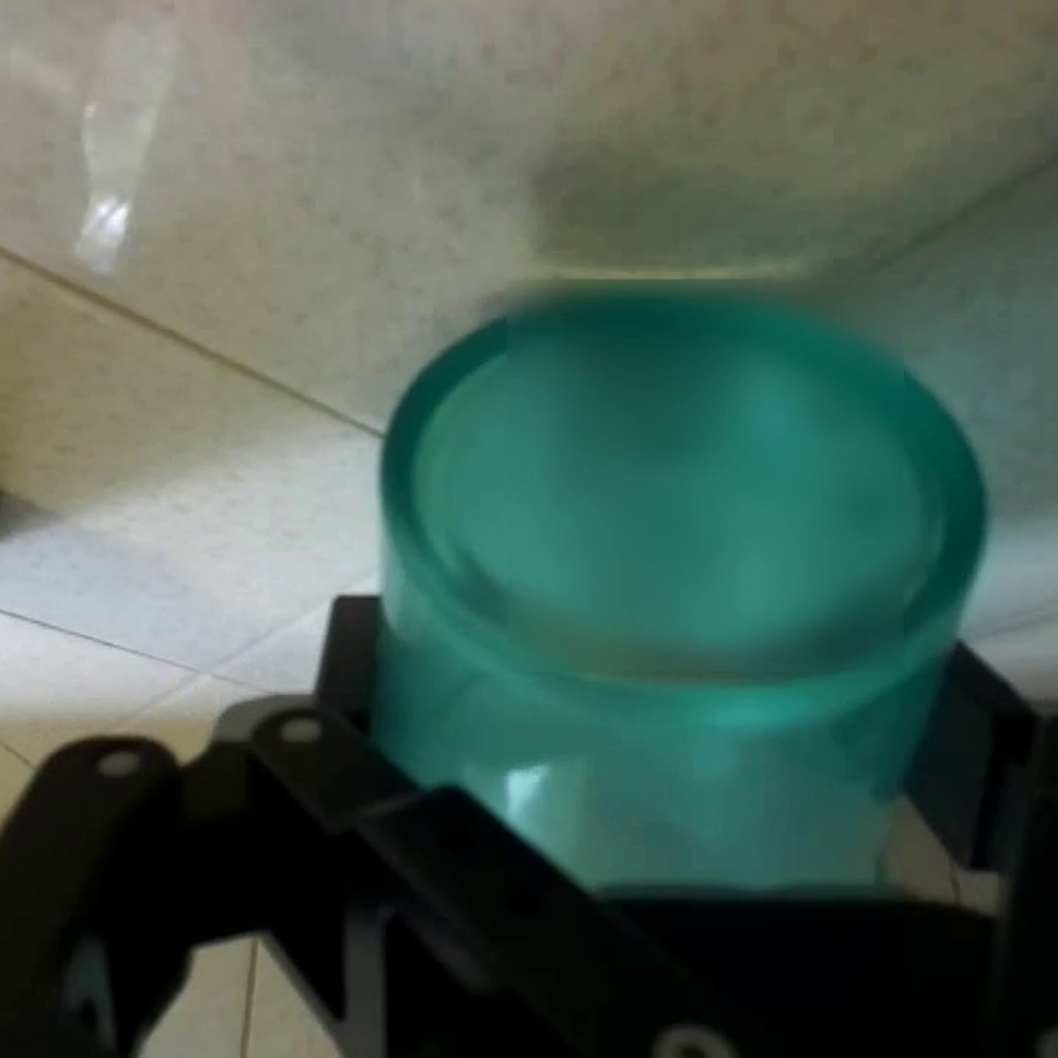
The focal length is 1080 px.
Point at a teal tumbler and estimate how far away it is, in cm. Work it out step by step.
Pixel: (686, 494)
Endpoints: (385, 580), (963, 601)
Size in the image = sqrt((963 - 385)**2 + (601 - 580)**2) = 578 px
Physical size ~ 6.4 cm
Depth = focal length * physical size / size in the image = 1080 * 6.4 / 578 = 12.0 cm
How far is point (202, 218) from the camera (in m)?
0.14
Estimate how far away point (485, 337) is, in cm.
13.7
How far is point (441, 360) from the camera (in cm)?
13.5
